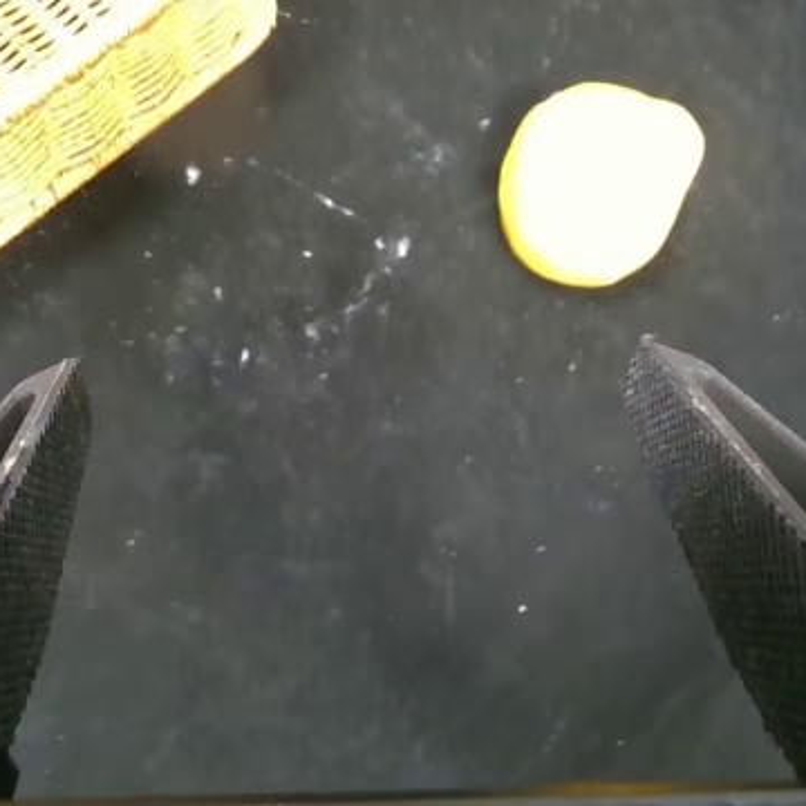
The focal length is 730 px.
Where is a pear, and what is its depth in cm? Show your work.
Pixel: (598, 184)
Endpoints: (549, 280), (633, 90)
Apparent span = √((633 − 549)² + (280 − 90)²) = 208 px
Real span ≈ 7.5 cm
Depth = focal length × real span ÷ apparent span = 730 × 7.5 ÷ 208 = 26.3 cm
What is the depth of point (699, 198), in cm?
31.0
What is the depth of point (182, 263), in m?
0.289
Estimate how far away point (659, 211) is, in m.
0.261
